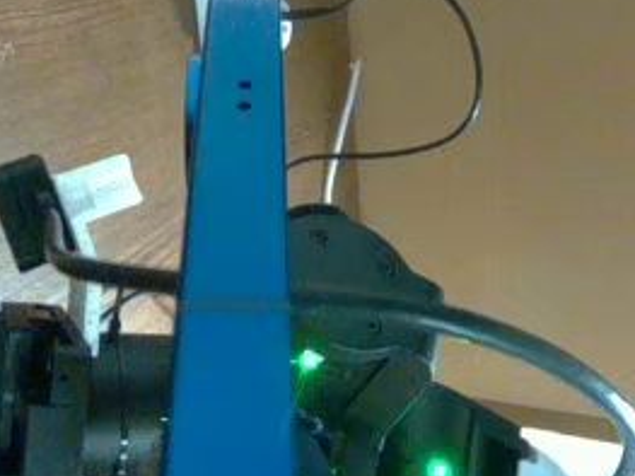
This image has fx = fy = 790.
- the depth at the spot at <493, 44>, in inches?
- Approximately 35.8 inches.
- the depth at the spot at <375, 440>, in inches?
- Approximately 11.6 inches.
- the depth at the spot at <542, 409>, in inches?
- Approximately 41.1 inches.
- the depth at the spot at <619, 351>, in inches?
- Approximately 38.5 inches.
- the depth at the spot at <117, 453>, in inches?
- Approximately 11.5 inches.
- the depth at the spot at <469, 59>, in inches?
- Approximately 36.5 inches.
